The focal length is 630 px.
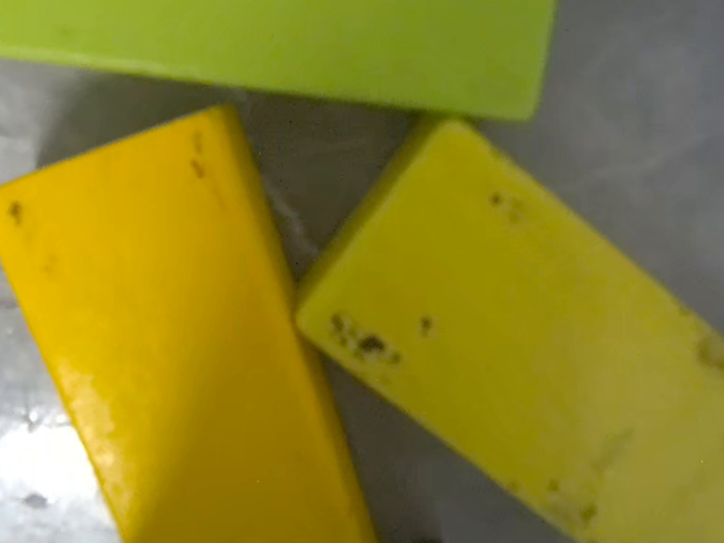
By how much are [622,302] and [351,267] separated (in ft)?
0.100

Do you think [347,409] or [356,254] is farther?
[347,409]

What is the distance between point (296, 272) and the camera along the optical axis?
8.5cm

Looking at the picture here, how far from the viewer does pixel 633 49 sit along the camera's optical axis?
0.269 feet

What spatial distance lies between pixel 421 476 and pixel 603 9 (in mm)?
62

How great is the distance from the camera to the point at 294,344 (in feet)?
0.240

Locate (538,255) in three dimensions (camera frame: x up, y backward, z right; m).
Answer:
(0.002, -0.074, 0.019)

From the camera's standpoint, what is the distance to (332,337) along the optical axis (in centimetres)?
7.3

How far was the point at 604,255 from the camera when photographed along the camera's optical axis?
0.075 m

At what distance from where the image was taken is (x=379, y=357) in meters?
0.075

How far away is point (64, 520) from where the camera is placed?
9.3cm

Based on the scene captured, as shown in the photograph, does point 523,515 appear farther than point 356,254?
Yes

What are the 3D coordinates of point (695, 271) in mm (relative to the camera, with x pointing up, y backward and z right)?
(0, -91, 43)

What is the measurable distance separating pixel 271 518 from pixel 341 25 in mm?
54

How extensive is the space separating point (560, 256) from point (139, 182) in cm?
4.7

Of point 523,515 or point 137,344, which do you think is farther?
point 523,515

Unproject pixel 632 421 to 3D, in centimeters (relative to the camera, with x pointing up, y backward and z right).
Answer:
(-1.6, -8.0, 3.0)

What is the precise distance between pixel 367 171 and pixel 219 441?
0.120 ft

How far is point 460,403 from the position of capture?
0.077 meters

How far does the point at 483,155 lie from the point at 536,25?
1.3 cm

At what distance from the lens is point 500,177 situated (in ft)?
0.232
